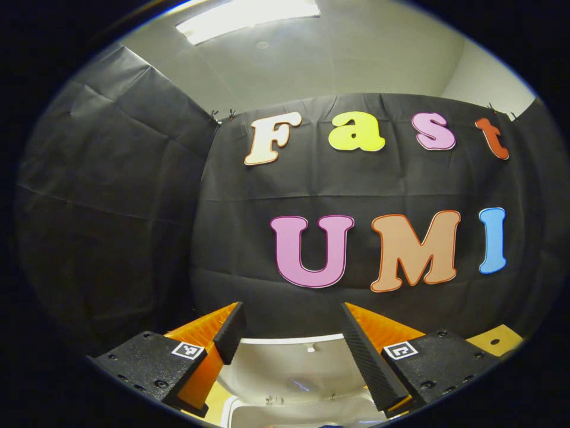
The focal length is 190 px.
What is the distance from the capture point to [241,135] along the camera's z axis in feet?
2.80

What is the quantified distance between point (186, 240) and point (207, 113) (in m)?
0.77

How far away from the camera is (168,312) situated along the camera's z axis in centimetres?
59.8

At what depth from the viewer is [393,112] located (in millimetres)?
597

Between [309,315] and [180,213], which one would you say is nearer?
[309,315]

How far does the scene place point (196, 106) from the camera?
0.74 metres

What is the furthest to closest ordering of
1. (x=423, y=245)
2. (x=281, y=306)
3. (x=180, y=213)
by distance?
(x=180, y=213)
(x=281, y=306)
(x=423, y=245)

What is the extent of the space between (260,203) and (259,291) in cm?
37.5

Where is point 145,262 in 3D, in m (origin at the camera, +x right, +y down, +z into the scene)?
(-0.522, 0.201, 0.538)

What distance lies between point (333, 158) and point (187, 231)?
0.73 metres

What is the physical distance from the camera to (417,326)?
1.281ft

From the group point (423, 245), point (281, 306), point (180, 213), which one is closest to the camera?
point (423, 245)

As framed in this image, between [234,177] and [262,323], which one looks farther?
[234,177]

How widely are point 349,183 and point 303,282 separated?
400 millimetres

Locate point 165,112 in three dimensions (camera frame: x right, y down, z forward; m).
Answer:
(-0.503, -0.479, 0.554)

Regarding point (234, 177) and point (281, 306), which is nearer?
point (281, 306)

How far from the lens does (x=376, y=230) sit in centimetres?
51.8

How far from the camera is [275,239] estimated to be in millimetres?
648

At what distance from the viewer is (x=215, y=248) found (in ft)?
2.46

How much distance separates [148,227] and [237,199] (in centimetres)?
39.0

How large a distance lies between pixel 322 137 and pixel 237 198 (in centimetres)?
44.8

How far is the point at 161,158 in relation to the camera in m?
0.61

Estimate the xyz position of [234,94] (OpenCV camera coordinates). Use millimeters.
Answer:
(-555, -1423, 1557)
